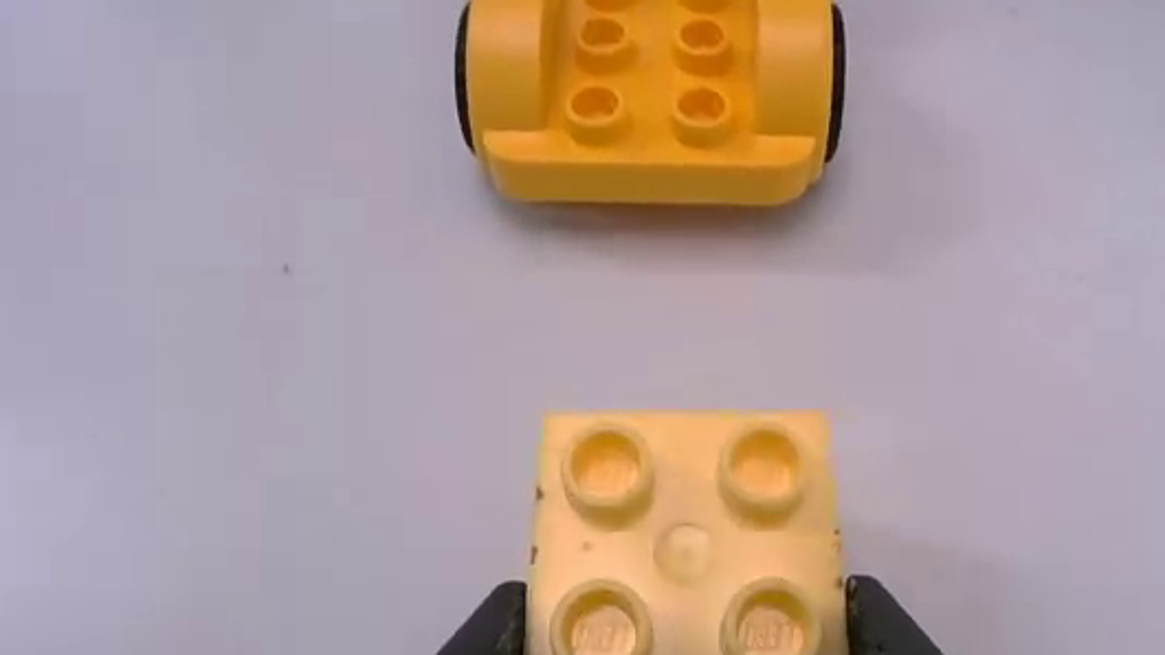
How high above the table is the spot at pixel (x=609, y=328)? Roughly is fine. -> 0.00 m.
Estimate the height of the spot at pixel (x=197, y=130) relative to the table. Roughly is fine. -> 0.00 m.
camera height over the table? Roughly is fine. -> 0.12 m.
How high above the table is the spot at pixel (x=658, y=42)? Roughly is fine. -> 0.02 m.
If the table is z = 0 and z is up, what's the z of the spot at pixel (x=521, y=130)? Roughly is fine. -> 0.02 m.
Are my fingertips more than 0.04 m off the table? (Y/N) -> N.
